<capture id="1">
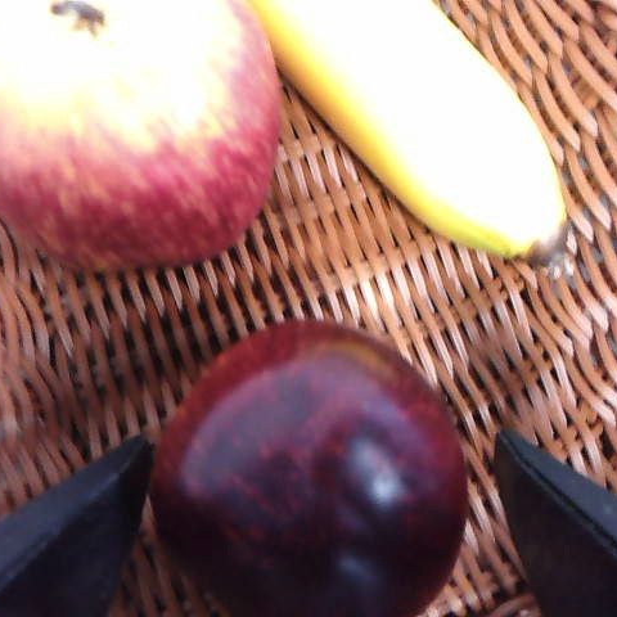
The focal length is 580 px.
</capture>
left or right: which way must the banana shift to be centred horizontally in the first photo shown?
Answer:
left
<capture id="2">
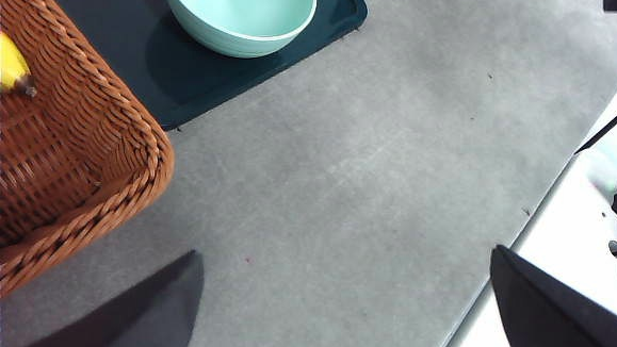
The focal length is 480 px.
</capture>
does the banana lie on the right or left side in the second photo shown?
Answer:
left
